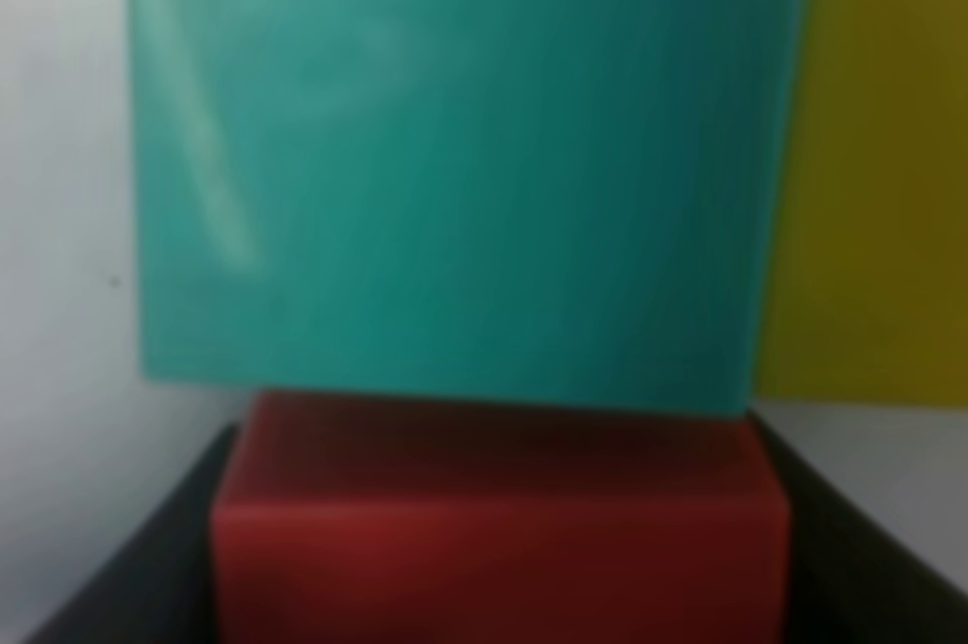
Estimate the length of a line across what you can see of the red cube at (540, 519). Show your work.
True span ≈ 4.2 cm
Edges: (211, 519), (789, 519)
Span in the image = 789 - 211 = 578 px
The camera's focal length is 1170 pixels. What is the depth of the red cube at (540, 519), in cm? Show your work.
Distance = focal length × true span / span in the image = 1170 × 4.2 / 578 = 8.5 cm
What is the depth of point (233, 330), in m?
0.079
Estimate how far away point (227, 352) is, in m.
0.079
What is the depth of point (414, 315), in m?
0.078
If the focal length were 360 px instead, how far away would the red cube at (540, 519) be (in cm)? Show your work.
Distance = focal length × true span / span in the image = 360 × 4.2 / 578 = 2.6 cm
